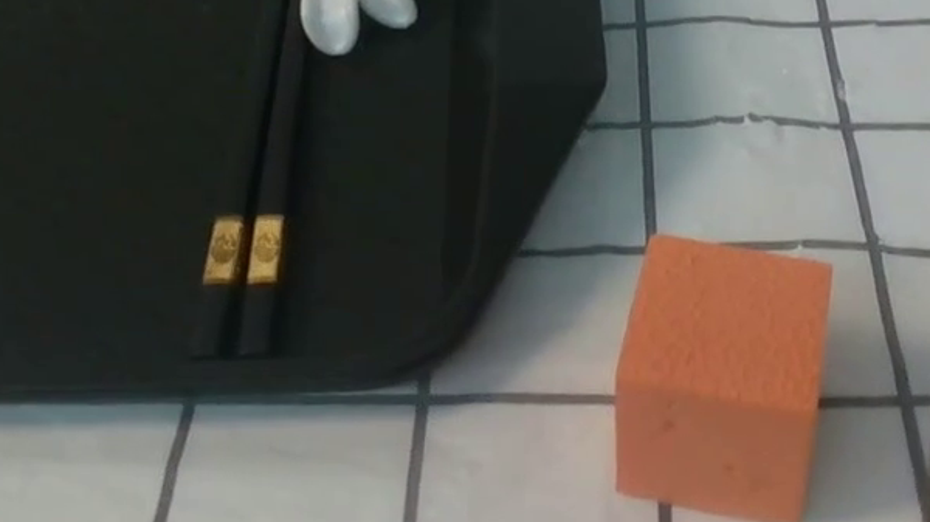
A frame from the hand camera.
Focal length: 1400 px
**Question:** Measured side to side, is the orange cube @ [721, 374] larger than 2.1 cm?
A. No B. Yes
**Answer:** B. Yes

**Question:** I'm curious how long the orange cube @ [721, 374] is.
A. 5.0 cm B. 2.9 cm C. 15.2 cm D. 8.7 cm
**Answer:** A. 5.0 cm

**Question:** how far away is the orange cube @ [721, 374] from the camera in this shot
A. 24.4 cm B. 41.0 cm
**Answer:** A. 24.4 cm

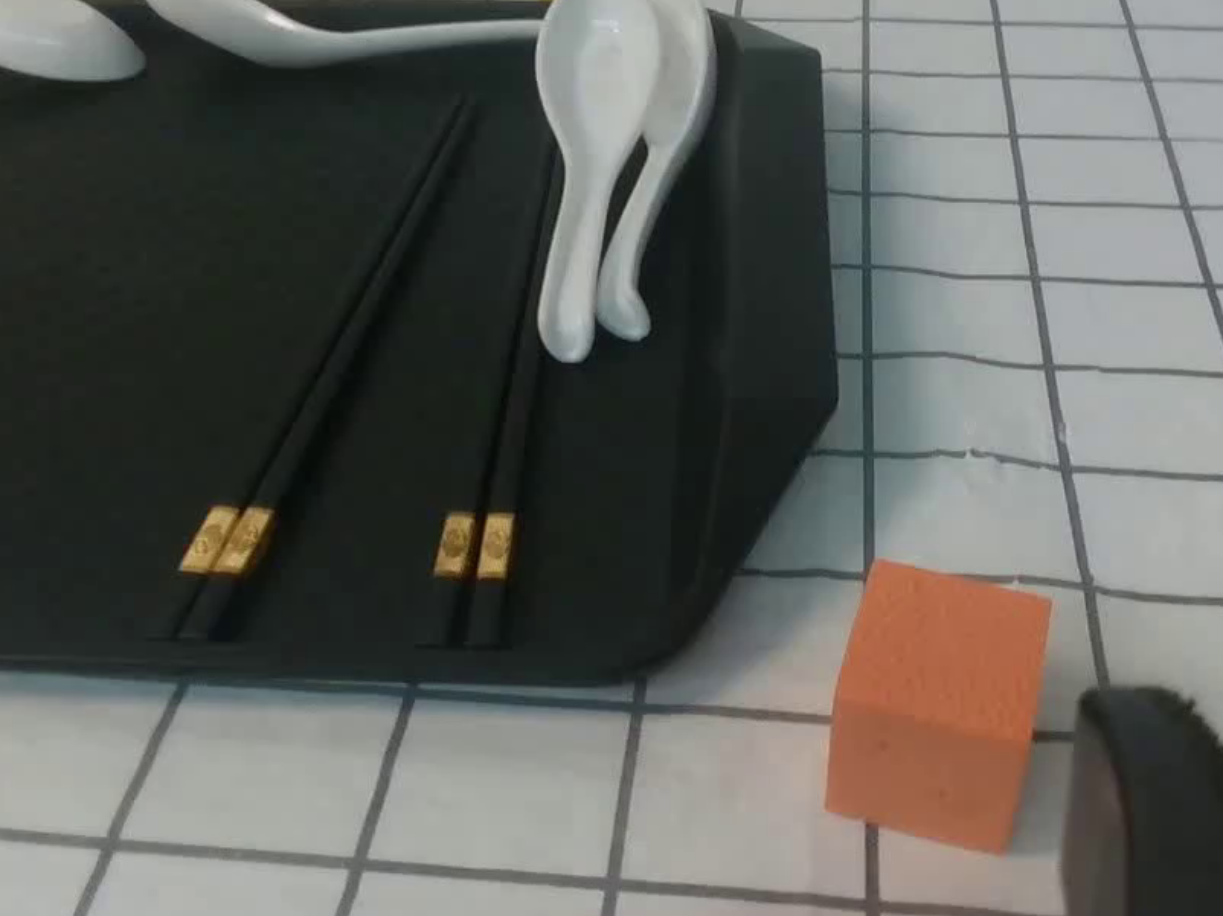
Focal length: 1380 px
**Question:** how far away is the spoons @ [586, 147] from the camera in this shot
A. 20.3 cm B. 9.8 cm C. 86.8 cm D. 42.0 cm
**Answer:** D. 42.0 cm

